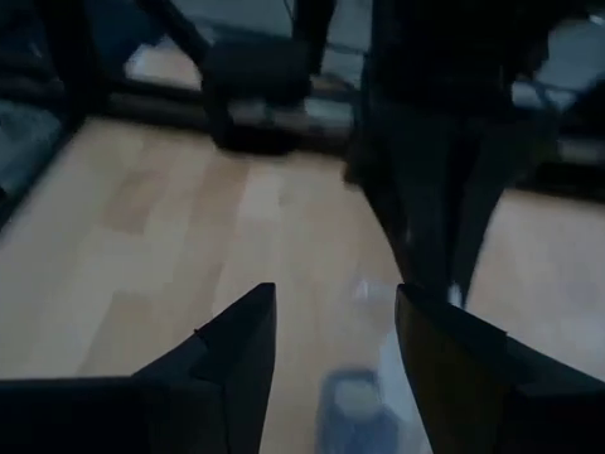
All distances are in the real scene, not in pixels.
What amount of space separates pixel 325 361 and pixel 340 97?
0.772 feet

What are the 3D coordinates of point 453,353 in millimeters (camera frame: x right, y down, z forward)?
(27, 23, 74)

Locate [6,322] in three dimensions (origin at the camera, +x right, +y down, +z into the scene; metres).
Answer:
(-0.234, 0.075, 0.318)

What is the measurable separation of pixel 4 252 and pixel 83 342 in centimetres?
12.2

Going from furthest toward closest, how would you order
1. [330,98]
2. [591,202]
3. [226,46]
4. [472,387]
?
[591,202], [330,98], [226,46], [472,387]

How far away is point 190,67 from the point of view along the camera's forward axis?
1.943 ft

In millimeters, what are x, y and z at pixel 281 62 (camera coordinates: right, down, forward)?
(-7, -58, 144)

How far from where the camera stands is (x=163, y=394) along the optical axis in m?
0.04

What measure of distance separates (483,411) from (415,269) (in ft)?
0.27

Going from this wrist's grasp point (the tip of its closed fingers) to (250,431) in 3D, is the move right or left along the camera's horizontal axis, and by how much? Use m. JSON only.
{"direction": "left", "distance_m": 0.019}

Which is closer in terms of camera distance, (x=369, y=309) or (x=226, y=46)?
(x=226, y=46)

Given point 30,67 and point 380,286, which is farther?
point 30,67

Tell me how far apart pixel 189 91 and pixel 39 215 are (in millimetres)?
239

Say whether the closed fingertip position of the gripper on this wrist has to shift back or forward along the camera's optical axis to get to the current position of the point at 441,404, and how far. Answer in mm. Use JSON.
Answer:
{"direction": "back", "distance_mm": 30}

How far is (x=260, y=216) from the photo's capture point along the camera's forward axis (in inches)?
16.96

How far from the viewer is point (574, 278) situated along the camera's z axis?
441 millimetres

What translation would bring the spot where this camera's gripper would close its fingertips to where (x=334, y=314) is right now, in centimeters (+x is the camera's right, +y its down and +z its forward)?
(2.0, 6.0, 25.9)

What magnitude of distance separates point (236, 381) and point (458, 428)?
0.135ft

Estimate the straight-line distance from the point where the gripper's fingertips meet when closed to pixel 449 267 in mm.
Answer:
54

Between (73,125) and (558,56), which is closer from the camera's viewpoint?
(73,125)

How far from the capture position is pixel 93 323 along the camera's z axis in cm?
32.8

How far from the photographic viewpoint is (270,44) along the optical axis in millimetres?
147

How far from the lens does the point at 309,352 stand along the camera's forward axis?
0.34m

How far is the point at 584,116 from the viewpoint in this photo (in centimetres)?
16.8

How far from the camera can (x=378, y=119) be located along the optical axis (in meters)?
0.15

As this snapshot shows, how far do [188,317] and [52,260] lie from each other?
136 millimetres

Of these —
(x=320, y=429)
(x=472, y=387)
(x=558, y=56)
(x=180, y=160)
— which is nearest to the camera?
(x=472, y=387)
